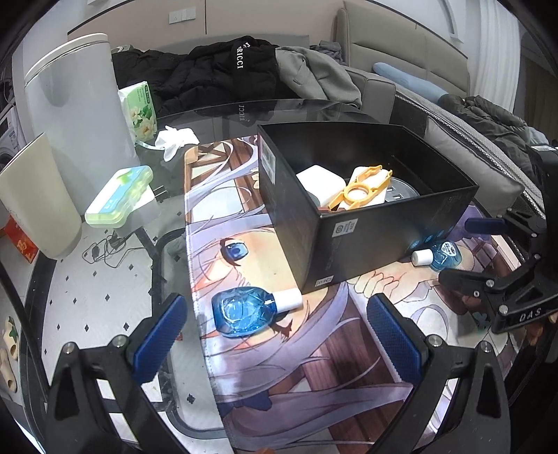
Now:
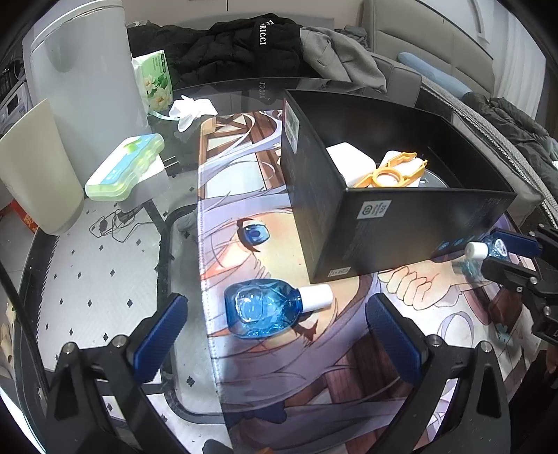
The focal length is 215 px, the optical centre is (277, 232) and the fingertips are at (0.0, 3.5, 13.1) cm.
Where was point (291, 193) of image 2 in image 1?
[270, 212]
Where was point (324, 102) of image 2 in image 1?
[294, 132]
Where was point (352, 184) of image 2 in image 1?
[326, 203]
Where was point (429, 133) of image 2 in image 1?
[394, 145]
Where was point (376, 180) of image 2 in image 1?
[347, 195]
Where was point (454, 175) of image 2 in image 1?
[420, 179]
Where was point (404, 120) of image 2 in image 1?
[368, 137]
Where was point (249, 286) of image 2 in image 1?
[232, 293]
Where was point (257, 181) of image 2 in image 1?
[236, 205]
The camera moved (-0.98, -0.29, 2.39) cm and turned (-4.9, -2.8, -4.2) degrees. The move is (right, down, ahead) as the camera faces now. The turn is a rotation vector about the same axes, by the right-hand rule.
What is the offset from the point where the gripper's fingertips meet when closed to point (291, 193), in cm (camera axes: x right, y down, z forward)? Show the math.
Match in image 1: (270, 212)
Lens distortion: small
With the camera's turn undone = (270, 212) rotated by (4.9, 2.8, 4.2) degrees = (283, 193)
Parallax in x = 283 - 291 = -8 px, too small to triangulate
Estimated depth ≈ 15.9 cm
Right of the camera = (x - centre x) * depth / focal length = (291 - 277) * 15.9 / 215 = 1.0 cm
Down from the camera = (y - centre y) * depth / focal length = (193 - 232) * 15.9 / 215 = -2.9 cm
From the fingertips = (right, down, depth) - fingertips = (1.0, -2.9, 15.9) - (0.0, 3.5, 13.1) = (1.0, -6.4, 2.8) cm
Between the fingers? no
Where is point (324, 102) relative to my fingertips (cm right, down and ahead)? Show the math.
Match in image 1: (294, 132)
Lens distortion: too large to triangulate
Estimated depth ≈ 13.9 cm
Right of the camera ≈ 3.6 cm
Down from the camera ≈ -9.8 cm
From the fingertips = (right, down, depth) - fingertips = (3.6, -9.8, 13.9) - (0.0, 3.5, 13.1) = (3.6, -13.3, 0.8) cm
Between the fingers? no
